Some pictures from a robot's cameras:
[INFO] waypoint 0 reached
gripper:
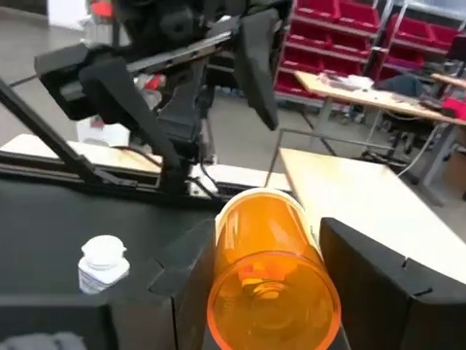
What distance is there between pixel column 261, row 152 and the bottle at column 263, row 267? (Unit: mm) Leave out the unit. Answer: 2956
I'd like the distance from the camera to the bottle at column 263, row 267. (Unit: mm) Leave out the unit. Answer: 89
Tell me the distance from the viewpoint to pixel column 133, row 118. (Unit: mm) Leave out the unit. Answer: 204
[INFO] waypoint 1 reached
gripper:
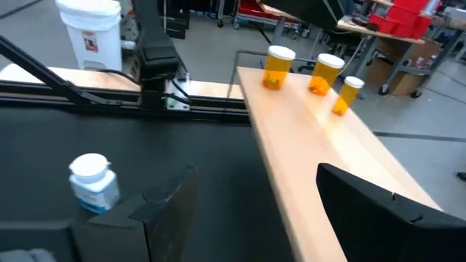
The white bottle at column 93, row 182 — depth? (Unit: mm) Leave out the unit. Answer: 303
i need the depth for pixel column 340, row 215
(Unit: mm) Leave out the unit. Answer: 86
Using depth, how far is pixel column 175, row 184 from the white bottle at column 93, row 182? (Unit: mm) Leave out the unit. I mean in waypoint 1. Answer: 279
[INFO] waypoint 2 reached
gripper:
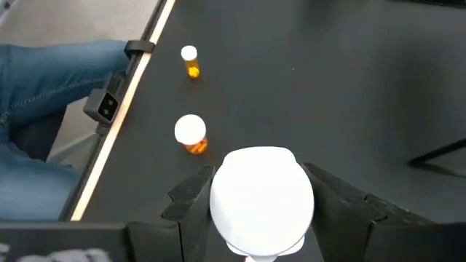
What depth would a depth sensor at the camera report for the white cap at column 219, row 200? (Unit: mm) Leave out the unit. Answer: 91
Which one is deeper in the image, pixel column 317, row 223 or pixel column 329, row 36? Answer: pixel column 329, row 36
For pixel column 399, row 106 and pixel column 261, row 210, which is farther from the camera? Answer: pixel column 399, row 106
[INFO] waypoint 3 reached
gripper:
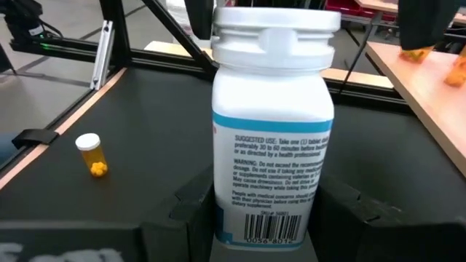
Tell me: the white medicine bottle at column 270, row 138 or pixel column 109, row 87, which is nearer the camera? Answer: white medicine bottle at column 270, row 138
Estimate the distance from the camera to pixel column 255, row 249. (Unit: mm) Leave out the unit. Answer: 91
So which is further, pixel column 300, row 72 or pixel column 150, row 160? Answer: pixel column 150, row 160
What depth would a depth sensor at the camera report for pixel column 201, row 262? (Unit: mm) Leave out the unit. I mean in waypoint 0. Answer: 79
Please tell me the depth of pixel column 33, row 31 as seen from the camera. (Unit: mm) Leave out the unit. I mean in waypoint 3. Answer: 559
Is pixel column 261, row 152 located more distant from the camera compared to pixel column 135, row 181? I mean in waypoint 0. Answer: yes
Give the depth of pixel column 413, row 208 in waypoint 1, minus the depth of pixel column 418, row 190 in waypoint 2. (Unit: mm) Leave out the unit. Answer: -312
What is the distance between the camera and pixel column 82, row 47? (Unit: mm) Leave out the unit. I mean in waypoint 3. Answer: 595
